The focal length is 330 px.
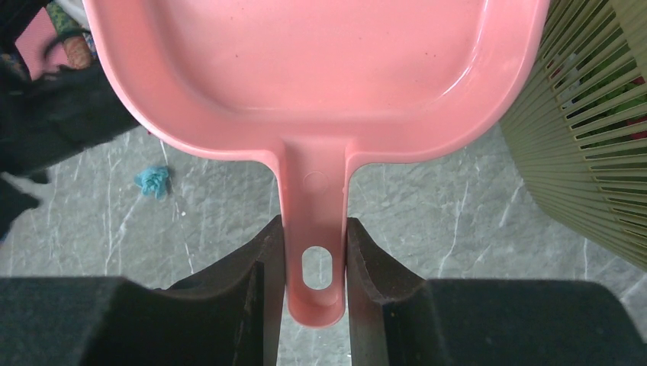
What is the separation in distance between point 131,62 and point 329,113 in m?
0.072

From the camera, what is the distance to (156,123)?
0.111 metres

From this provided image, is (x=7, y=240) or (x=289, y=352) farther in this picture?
(x=7, y=240)

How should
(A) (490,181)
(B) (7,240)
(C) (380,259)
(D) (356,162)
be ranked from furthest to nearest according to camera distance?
1. (B) (7,240)
2. (A) (490,181)
3. (D) (356,162)
4. (C) (380,259)

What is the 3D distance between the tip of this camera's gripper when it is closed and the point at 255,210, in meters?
0.310

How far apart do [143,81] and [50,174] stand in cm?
61.6

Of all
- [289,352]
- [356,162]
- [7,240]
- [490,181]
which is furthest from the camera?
[7,240]

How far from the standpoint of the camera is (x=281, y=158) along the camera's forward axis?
0.117 m

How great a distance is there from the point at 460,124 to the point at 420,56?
0.097 ft

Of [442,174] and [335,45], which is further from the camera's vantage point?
[442,174]

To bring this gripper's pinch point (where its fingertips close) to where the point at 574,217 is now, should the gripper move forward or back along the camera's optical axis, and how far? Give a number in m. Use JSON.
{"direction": "forward", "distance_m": 0.099}

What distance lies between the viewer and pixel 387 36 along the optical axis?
11.8cm

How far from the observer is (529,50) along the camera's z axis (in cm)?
10.0

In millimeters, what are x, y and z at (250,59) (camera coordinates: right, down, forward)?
(-30, -46, 126)

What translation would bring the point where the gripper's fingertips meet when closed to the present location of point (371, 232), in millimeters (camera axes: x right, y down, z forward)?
(56, 43, 246)

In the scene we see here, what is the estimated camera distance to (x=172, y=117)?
0.382 ft

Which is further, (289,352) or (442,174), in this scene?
(289,352)

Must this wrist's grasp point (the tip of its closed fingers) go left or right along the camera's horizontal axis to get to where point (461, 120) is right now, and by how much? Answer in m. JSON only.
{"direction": "right", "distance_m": 0.052}

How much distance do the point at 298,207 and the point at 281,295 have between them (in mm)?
33

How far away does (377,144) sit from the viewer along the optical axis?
118 mm

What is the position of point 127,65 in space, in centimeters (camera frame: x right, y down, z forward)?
(-6.7, -3.8, 10.9)

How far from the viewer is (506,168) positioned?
0.351m

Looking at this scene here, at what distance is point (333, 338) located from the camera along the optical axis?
16.18 inches

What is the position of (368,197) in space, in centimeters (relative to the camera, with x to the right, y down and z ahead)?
(4.6, 2.0, 39.7)

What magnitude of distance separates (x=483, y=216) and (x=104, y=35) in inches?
14.13

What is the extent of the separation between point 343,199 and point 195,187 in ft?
1.313

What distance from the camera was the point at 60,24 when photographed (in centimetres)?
49.3
